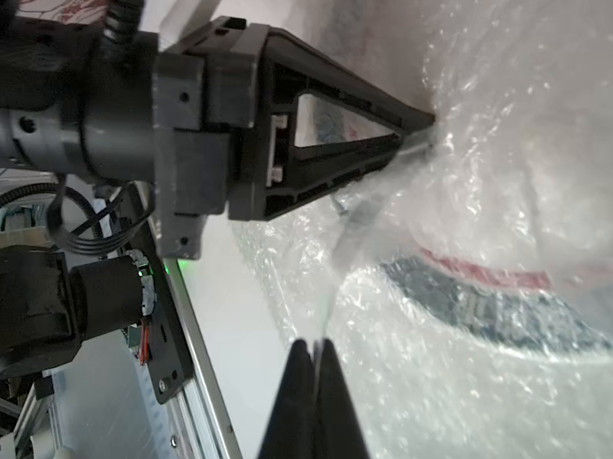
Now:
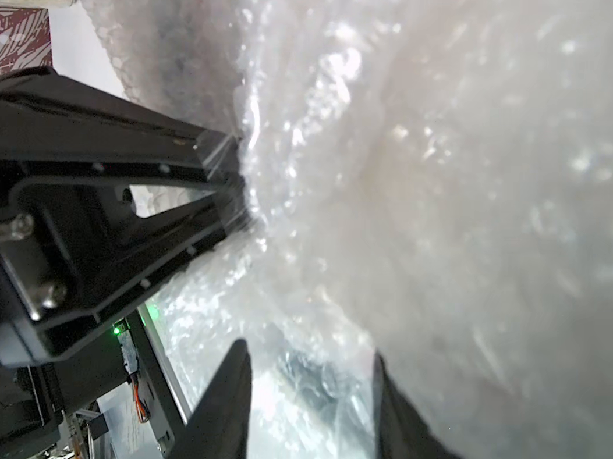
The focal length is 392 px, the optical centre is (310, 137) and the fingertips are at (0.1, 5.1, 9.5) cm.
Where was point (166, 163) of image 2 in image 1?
[377, 105]
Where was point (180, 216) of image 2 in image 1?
[349, 147]
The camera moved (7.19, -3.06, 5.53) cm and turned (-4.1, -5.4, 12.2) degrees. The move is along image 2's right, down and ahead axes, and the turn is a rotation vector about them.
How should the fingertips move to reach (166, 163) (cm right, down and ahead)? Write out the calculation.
Match in image 1: (377, 105)
Lens distortion: small
Corrected for the turn = (377, 105) rotated by (4.1, 5.4, -12.2) degrees = (405, 58)
Parallax in x = 405 - 166 = 239 px
Pixels from centre = 405 - 310 = 95 px
Depth = (focal length · move right - pixels from centre · move ahead) / parallax = (392 · 7.19 - 95 · 5.53) / 239 = (2818.48 - 525.35) / 239 = 2293.13 / 239 = 9.6 cm
Right of the camera = (x - centre x) · depth / focal length = (166 - 310) · 9.6 / 392 = -3.5 cm
Down from the camera = (y - centre y) · depth / focal length = (163 - 137) · 9.6 / 392 = 0.6 cm
From the fingertips = (right, down, depth) - fingertips = (-3.5, 0.6, 9.6) - (0.1, 5.1, 9.5) = (-3.6, -4.5, 0.1) cm
Between the fingers? no
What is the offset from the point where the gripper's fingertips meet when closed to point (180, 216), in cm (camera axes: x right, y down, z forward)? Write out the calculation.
Match in image 1: (349, 147)
Lens distortion: small
Corrected for the turn = (349, 147) rotated by (4.1, 5.4, -12.2) degrees = (385, 106)
Parallax in x = 385 - 180 = 205 px
Pixels from centre = 385 - 310 = 75 px
Depth = (focal length · move right - pixels from centre · move ahead) / parallax = (392 · 7.19 - 75 · 5.53) / 205 = (2818.48 - 414.75) / 205 = 2403.73 / 205 = 11.7 cm
Right of the camera ≈ -3.9 cm
Down from the camera ≈ 2.2 cm
From the fingertips = (right, down, depth) - fingertips = (-3.9, 2.2, 11.7) - (0.1, 5.1, 9.5) = (-4.0, -2.9, 2.2) cm
Between the fingers? no
